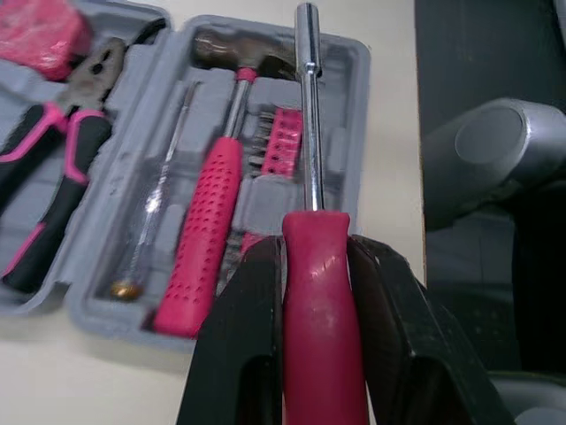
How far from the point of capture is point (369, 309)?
2.92 inches

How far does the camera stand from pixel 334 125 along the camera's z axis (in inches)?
7.98

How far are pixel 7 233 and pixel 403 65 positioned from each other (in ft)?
0.829

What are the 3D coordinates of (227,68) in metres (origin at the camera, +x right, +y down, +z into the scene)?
(-0.037, -0.089, 0.219)

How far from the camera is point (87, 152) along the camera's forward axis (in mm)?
180

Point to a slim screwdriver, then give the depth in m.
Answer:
(155, 208), 0.173 m

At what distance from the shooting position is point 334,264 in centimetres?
8.6

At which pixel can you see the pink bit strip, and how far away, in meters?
(281, 142), 0.188 meters

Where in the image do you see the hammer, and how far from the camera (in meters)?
(208,240), 0.162 meters

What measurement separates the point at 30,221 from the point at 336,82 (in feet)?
0.604

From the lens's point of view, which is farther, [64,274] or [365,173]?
[365,173]

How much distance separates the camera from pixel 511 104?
299 mm

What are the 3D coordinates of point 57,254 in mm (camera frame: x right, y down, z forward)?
(-102, 19, 155)

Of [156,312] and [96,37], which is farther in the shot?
[96,37]

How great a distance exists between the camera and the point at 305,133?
0.379 feet

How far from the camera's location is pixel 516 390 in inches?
9.28

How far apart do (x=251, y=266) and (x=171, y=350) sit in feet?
0.292

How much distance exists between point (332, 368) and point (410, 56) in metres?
0.236

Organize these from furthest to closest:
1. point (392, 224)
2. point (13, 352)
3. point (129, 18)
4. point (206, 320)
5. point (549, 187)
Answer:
point (549, 187) → point (129, 18) → point (392, 224) → point (13, 352) → point (206, 320)

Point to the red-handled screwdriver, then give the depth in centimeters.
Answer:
(307,116), 11.7 centimeters

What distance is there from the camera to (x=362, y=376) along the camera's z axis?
0.247 feet
